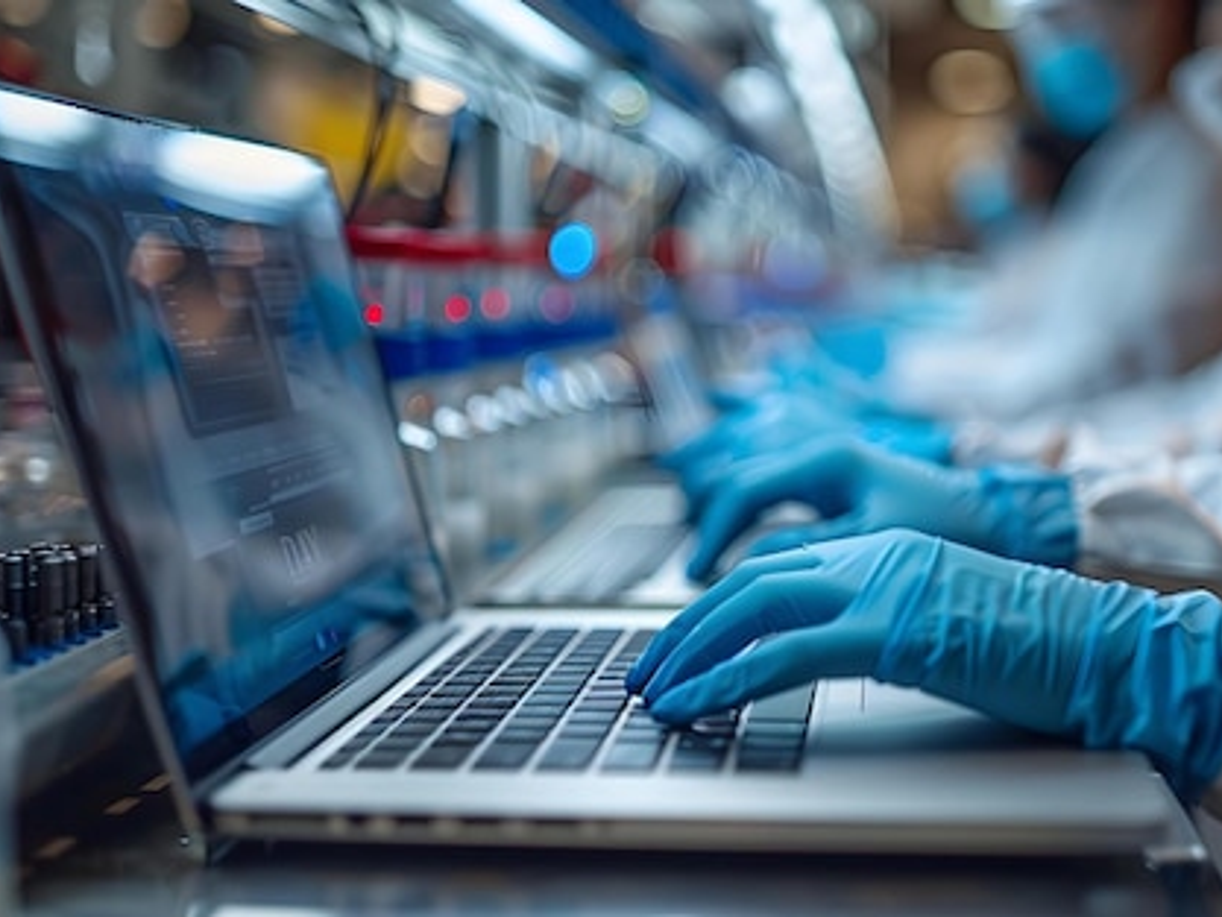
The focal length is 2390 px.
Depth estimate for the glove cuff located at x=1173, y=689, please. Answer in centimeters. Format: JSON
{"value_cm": 79.4}
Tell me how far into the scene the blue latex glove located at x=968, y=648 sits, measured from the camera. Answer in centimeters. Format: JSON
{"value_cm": 77.4}
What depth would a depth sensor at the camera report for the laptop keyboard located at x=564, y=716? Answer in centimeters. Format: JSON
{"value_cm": 79.0}
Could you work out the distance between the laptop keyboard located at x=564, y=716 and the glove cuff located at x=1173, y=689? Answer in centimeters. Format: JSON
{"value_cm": 20.2}
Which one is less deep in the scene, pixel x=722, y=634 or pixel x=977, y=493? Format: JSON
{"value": "pixel x=722, y=634"}
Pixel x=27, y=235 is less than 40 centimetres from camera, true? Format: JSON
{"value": false}
